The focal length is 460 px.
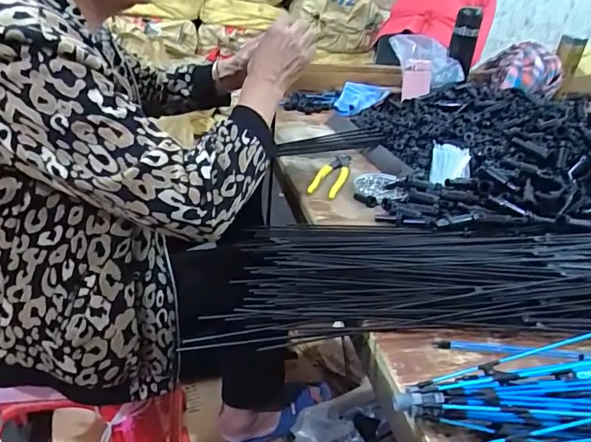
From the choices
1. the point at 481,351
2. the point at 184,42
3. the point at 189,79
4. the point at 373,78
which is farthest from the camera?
the point at 184,42

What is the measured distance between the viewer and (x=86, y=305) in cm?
63.6

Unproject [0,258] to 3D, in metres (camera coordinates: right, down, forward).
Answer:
(-0.382, 0.048, 0.602)

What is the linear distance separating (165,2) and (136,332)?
1.785 metres

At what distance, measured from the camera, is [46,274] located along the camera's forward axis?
62.1cm

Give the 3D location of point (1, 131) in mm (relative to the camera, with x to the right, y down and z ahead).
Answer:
(-318, -97, 504)

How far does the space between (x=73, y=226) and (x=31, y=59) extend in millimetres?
223

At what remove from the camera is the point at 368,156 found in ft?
2.812

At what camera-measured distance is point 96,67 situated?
0.506 metres

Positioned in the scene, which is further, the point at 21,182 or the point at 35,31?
the point at 21,182

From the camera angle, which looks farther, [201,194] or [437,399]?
[201,194]

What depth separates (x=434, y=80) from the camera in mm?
1136

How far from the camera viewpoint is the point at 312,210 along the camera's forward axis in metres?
0.681

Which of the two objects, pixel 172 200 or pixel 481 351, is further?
pixel 172 200

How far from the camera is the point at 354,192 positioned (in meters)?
0.727

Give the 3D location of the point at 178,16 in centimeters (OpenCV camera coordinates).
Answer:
(-52.2, -91.1, 207.2)

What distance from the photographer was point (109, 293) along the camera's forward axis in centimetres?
64.1

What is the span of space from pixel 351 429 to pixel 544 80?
0.949 metres

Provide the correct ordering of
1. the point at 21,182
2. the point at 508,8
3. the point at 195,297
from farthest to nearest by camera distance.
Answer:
the point at 508,8 > the point at 195,297 > the point at 21,182

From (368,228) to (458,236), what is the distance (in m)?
0.119

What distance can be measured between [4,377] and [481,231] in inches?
28.19

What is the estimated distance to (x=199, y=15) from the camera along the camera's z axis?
6.847ft

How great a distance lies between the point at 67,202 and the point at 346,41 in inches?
66.60
